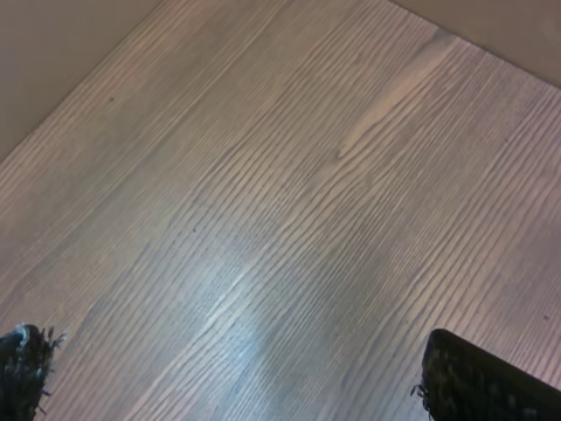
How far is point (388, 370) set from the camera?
0.44m

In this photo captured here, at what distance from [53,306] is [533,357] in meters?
0.57

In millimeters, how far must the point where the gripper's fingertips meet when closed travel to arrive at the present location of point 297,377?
380

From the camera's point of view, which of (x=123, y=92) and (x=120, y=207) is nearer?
(x=120, y=207)

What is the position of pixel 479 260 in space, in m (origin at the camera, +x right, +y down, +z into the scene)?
(0.237, 0.059, 0.480)

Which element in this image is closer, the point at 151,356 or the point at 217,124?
the point at 151,356

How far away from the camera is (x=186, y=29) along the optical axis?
1.879ft

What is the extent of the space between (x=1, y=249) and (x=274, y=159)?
0.39 m

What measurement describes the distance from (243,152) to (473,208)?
0.987 feet

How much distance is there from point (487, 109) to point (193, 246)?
434mm

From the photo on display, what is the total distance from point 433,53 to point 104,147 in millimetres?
488

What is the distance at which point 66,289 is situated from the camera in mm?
460

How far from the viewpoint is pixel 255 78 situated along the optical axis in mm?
548

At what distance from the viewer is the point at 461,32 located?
565 millimetres

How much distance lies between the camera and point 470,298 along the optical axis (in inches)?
18.39

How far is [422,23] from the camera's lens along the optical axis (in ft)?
1.89

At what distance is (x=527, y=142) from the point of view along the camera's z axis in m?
0.52

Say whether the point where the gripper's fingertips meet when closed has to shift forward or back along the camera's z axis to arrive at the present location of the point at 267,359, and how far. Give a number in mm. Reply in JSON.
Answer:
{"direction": "forward", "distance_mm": 349}

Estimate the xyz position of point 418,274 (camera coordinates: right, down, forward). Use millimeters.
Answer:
(164, 76, 474)

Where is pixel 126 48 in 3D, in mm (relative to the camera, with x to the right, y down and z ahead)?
(-239, -252, 563)

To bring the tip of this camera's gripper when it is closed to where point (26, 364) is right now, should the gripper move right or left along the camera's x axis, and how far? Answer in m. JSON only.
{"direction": "left", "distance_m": 0.045}

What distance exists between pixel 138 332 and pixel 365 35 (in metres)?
0.52

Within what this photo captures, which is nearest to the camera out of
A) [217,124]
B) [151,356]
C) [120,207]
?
[151,356]

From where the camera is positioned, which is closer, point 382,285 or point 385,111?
point 382,285

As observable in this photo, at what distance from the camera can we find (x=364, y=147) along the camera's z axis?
0.52 m

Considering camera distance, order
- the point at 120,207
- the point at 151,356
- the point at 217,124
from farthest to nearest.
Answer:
1. the point at 217,124
2. the point at 120,207
3. the point at 151,356

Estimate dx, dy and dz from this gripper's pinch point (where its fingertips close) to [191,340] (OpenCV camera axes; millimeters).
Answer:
(-98, 122, 352)
